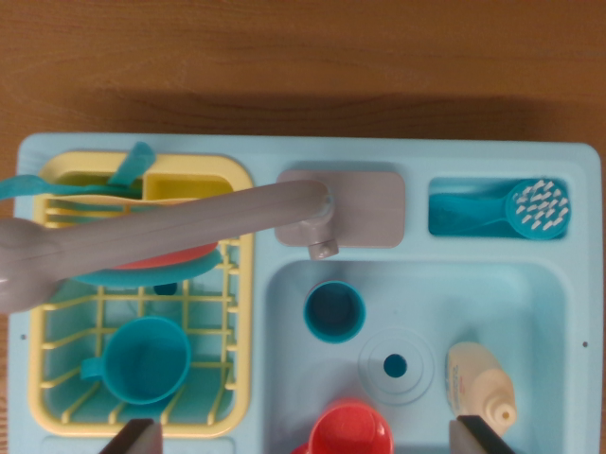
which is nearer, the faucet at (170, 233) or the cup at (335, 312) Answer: The faucet is closer to the camera.
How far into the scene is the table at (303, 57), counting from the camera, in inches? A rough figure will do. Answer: Roughly 19 inches.
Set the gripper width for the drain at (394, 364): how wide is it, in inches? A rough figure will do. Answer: About 2 inches across.
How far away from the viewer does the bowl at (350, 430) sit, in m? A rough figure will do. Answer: About 0.44 meters.
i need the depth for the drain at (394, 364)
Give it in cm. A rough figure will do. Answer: I'd say 45 centimeters.
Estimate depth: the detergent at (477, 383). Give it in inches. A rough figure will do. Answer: 14 inches from the camera.
